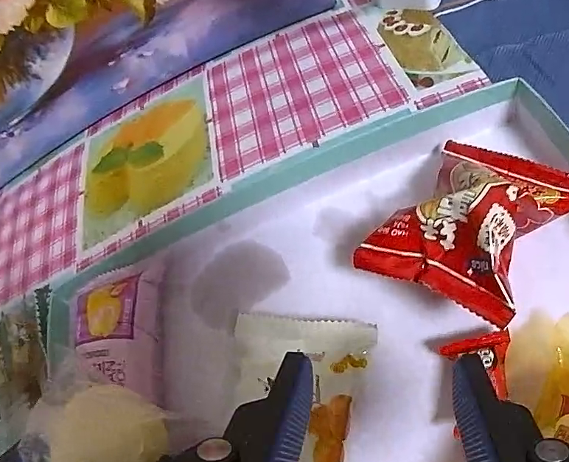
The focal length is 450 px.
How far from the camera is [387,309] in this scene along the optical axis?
0.198 metres

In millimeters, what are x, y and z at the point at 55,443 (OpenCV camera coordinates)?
(-93, 79, 147)

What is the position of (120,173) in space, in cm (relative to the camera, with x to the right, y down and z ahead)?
(-12.4, -4.3, 32.3)

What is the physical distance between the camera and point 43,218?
0.341 metres

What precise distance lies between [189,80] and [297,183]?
17.0 cm

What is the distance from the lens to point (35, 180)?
37.4 cm

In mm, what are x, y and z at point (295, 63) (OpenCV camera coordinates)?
(4, -119, 308)

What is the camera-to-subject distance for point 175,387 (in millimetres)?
222

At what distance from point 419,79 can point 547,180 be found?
0.119 m

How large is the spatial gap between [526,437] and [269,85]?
0.916 feet

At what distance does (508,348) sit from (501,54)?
0.613 feet

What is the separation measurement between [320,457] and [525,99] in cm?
19.3

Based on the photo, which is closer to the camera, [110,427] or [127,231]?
[110,427]

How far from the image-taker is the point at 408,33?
0.283m

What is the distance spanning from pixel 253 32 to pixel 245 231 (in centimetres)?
17.9

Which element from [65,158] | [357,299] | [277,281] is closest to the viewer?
[357,299]

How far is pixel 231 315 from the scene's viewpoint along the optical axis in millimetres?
228

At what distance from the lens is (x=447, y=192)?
0.170 meters

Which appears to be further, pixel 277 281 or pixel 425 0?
pixel 425 0

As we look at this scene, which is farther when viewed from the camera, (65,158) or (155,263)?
(65,158)

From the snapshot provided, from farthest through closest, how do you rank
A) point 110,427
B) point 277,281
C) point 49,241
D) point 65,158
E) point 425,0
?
1. point 65,158
2. point 49,241
3. point 425,0
4. point 277,281
5. point 110,427

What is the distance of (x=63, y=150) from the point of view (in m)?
0.376

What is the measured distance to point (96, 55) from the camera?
0.331m
